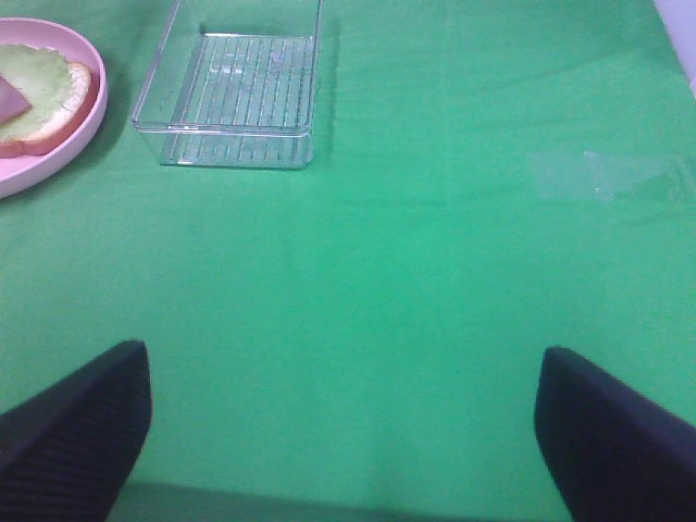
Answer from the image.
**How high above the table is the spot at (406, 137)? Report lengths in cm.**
approximately 0.0 centimetres

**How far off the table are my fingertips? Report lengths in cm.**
approximately 20.5 centimetres

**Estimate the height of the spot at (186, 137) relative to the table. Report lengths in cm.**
approximately 2.4 centimetres

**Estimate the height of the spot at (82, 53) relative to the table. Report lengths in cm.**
approximately 2.8 centimetres

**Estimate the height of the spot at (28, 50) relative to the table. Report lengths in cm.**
approximately 2.8 centimetres

